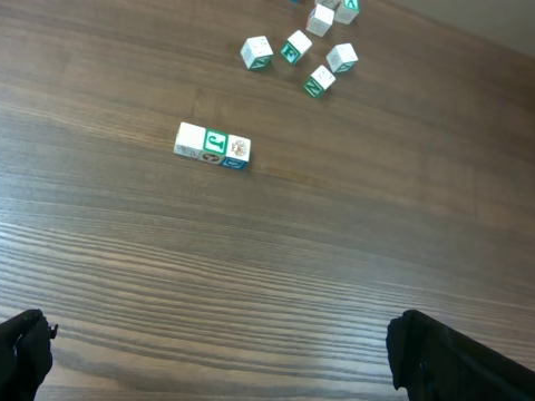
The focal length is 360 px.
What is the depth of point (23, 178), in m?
0.395
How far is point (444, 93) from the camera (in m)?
0.631
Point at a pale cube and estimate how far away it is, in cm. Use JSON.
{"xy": [255, 51], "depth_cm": 49.8}
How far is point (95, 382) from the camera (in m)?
0.363
